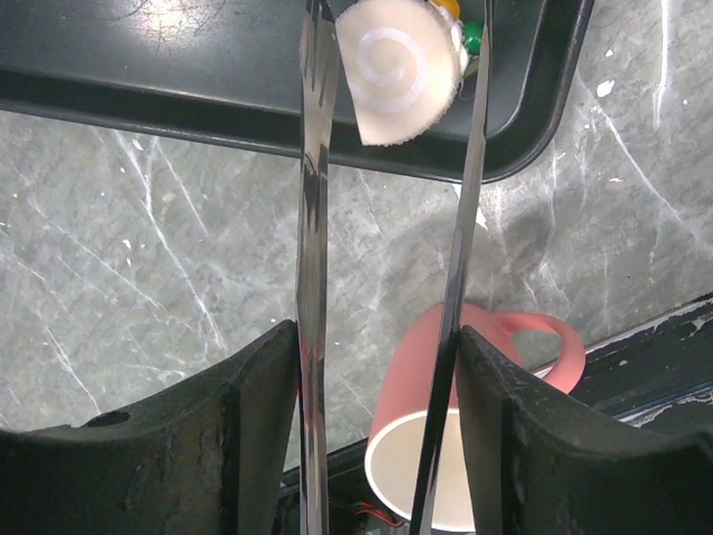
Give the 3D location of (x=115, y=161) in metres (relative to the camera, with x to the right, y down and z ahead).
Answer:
(-0.138, -0.061, 0.287)

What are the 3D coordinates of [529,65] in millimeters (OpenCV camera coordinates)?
(81, -95, 218)

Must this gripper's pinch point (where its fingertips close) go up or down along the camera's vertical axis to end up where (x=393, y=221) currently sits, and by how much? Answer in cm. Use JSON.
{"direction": "up", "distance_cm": 4.4}

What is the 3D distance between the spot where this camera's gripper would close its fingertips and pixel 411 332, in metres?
0.146

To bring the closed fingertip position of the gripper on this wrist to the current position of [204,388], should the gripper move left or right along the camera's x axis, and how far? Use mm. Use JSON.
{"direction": "left", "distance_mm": 35}

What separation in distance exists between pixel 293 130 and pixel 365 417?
8.23 inches

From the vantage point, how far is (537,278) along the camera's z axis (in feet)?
0.889

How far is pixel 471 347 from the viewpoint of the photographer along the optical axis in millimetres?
117

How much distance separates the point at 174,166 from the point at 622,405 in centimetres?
31.4

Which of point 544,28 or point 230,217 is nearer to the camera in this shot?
point 544,28

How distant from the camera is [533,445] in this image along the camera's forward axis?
0.063m

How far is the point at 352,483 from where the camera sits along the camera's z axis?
1.234 feet

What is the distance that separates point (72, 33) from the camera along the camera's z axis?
255 mm

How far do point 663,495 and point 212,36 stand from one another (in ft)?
0.858

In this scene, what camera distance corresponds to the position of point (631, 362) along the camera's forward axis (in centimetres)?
28.4

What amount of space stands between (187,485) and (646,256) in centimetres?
26.1

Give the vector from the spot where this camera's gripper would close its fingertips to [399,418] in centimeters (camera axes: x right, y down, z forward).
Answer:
(1.4, 5.3, 7.7)

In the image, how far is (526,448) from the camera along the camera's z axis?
2.61 inches

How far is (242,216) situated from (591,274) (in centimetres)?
20.4

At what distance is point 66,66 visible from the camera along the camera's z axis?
26.5 centimetres

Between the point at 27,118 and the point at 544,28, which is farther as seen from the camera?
the point at 27,118

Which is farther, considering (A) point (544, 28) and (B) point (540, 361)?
(B) point (540, 361)

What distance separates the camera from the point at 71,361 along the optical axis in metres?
0.378

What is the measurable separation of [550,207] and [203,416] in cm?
22.1

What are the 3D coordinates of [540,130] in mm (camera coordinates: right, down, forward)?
(83, -62, 211)

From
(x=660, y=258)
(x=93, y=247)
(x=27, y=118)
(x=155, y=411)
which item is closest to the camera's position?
(x=155, y=411)

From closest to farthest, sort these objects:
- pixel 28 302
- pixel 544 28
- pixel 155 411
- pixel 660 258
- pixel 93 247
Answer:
pixel 155 411
pixel 544 28
pixel 660 258
pixel 93 247
pixel 28 302
